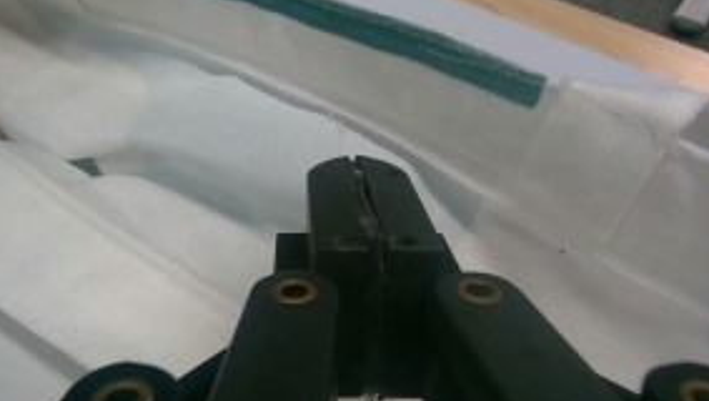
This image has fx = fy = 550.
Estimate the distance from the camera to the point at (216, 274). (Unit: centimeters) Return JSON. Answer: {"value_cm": 16.3}
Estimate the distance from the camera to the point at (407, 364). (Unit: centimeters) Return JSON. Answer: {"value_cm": 8.1}
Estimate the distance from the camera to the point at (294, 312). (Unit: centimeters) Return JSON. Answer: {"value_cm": 6.7}
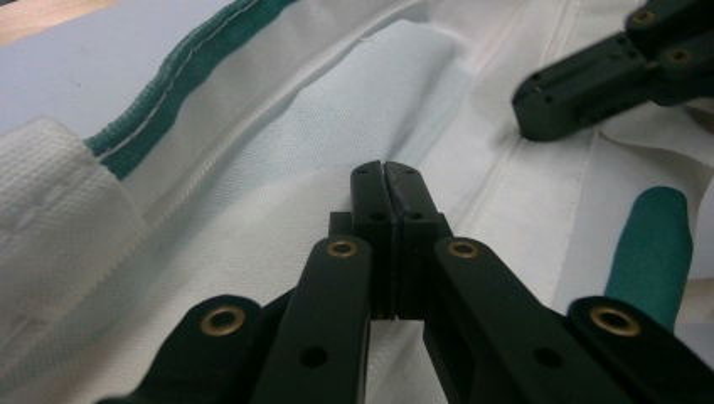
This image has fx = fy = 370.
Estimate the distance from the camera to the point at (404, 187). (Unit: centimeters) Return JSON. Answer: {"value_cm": 9.2}
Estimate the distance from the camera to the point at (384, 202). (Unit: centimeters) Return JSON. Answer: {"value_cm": 8.7}
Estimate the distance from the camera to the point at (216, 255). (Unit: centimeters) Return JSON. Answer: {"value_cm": 10.7}
